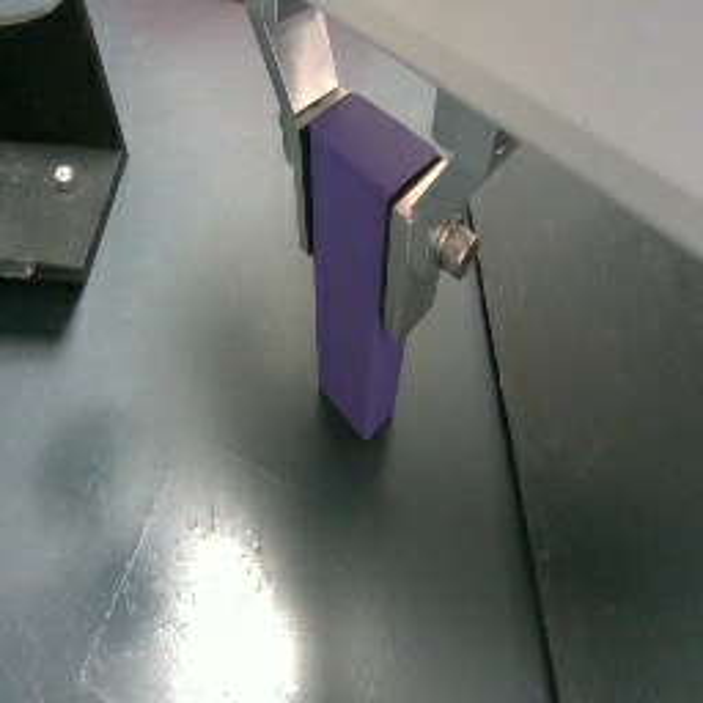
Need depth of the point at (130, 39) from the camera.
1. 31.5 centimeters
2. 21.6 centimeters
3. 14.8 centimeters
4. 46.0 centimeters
1
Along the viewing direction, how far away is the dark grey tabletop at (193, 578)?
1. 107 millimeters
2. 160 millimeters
2
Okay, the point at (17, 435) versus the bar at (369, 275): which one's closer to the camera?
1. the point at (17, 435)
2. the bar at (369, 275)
2
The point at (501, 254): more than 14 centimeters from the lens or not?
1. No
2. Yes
2
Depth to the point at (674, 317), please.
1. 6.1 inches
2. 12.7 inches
1
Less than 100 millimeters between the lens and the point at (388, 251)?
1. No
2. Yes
1
